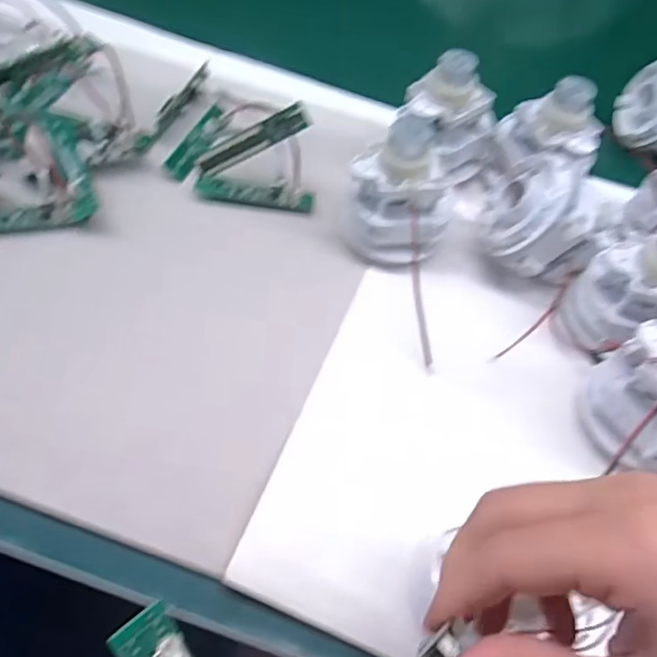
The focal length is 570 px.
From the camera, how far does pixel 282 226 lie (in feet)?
1.315

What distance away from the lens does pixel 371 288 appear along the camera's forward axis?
1.216ft

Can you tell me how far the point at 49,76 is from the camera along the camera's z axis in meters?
0.447

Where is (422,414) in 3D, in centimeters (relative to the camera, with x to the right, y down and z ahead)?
(5.3, 4.9, 32.5)

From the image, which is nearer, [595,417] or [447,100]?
[595,417]

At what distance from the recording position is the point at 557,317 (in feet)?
1.222

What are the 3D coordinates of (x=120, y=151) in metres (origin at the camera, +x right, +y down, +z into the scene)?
(-0.147, -0.125, 0.405)

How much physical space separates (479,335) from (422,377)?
5.4 centimetres

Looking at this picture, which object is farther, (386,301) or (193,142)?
(193,142)

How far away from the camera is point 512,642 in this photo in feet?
0.523

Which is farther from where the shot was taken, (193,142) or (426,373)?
(193,142)

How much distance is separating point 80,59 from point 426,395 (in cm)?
39.7

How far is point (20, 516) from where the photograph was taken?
0.924 ft

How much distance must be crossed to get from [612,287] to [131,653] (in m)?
0.308

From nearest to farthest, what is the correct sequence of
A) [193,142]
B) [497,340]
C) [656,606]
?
[656,606] → [497,340] → [193,142]

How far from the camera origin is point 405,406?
1.072ft

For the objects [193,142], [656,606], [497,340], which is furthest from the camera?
[193,142]

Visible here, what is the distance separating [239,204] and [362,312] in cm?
12.2

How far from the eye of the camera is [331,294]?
0.370 metres

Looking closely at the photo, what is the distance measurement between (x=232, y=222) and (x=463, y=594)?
29.9 centimetres

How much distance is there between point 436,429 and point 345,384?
0.057m

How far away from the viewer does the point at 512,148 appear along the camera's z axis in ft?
1.355

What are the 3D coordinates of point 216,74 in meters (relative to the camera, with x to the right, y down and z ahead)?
(-0.090, -0.204, 0.462)
